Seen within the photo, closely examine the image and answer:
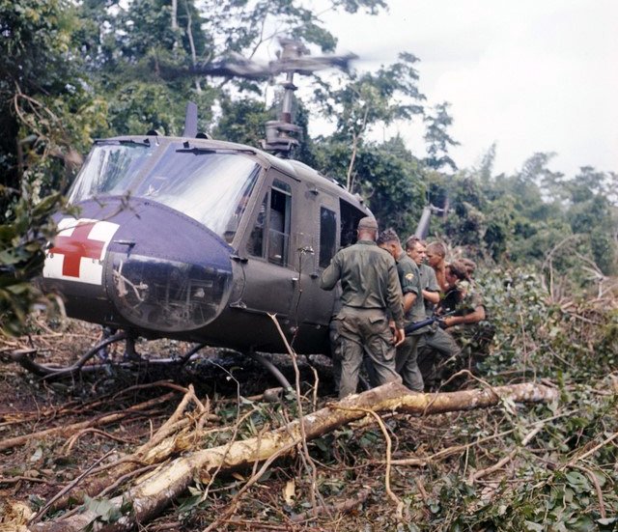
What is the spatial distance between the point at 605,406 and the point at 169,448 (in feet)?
11.8

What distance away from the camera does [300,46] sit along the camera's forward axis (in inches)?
322

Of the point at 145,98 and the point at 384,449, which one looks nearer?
the point at 384,449

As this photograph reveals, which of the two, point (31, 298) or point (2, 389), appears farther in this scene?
point (2, 389)

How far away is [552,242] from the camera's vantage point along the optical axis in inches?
848

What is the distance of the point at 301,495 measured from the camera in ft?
15.8

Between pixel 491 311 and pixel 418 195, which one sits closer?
pixel 491 311

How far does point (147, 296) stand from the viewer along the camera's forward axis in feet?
18.9

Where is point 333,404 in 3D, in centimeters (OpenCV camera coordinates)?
(17, 94, 528)

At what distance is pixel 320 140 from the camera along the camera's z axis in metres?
19.6

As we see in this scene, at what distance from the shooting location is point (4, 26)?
10.8m

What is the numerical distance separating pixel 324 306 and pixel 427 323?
1.01 m

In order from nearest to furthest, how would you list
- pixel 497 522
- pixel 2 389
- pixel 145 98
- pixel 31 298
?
pixel 31 298 < pixel 497 522 < pixel 2 389 < pixel 145 98

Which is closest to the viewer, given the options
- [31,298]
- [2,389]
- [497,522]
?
[31,298]

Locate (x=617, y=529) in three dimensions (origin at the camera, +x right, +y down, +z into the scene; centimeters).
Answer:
(157, 134, 393)

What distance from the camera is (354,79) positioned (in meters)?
20.5

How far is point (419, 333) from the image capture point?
7586 millimetres

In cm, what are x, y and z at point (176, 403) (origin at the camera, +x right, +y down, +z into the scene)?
(-112, 116, 652)

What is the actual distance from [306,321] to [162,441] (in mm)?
2532

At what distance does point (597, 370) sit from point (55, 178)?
7927 millimetres

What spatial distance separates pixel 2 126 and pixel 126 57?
11.9m

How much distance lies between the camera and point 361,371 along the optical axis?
812 cm

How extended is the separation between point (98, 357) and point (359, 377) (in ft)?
8.55
